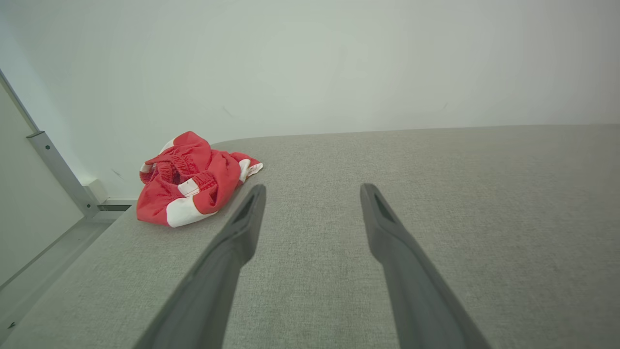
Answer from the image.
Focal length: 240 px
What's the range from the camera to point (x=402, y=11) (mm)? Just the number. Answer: 510
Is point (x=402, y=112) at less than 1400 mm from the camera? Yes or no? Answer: Yes
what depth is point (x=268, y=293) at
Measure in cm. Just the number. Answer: 20.1
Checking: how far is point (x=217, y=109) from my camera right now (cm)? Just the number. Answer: 66.0
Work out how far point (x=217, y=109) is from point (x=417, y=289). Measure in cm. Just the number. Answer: 70.6
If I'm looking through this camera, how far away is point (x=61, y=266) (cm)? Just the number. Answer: 70.0
